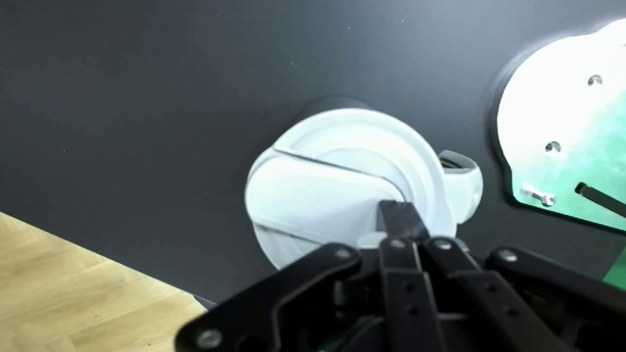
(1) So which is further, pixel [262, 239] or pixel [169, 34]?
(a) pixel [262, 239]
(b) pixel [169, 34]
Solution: (b) pixel [169, 34]
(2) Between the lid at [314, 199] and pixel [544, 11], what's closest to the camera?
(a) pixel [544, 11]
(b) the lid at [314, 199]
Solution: (b) the lid at [314, 199]
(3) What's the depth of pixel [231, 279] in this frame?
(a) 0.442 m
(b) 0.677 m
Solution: (a) 0.442 m
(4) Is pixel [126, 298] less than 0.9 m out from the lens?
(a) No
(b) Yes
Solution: (a) No
